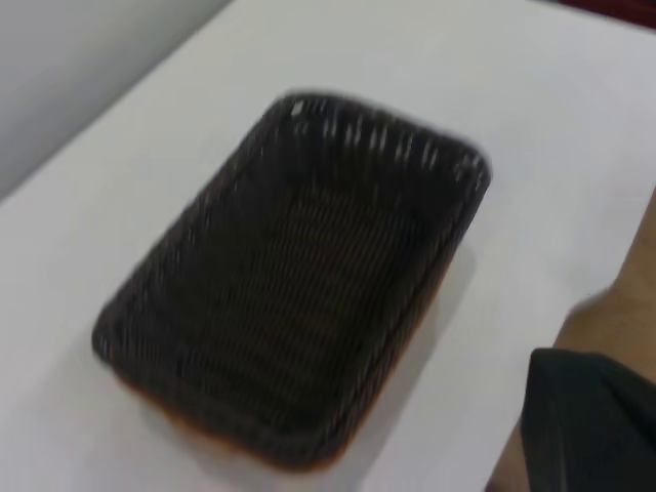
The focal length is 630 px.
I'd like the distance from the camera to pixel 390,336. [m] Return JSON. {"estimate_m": 0.470}
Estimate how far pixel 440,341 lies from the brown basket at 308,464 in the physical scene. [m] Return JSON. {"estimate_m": 0.196}
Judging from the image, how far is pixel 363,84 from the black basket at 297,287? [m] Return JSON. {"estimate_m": 0.306}
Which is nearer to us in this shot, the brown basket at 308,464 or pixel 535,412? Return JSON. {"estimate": "pixel 535,412"}
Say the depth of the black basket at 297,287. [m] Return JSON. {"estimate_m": 0.584}
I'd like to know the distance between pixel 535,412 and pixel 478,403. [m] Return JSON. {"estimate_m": 0.440}
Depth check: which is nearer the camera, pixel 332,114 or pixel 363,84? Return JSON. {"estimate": "pixel 332,114"}
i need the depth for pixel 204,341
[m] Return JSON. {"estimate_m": 0.557}
